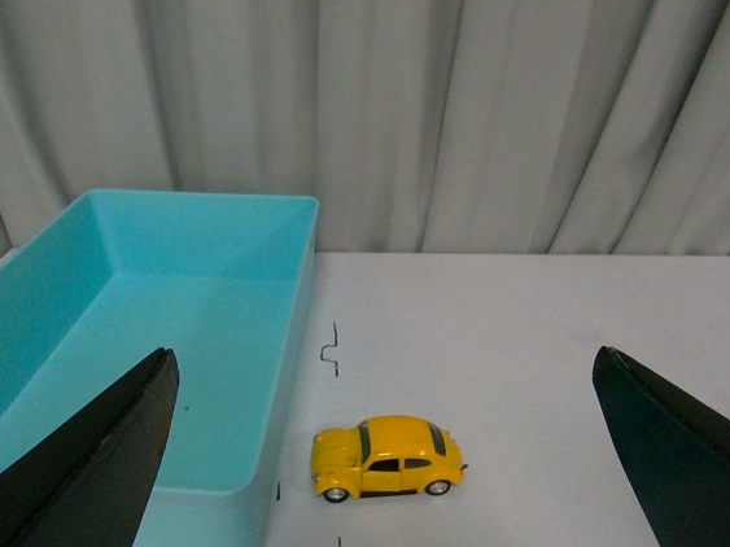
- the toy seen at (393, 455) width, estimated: 5.0 centimeters
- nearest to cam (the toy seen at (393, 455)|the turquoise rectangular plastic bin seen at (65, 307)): the toy
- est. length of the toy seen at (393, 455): 10.1 centimeters
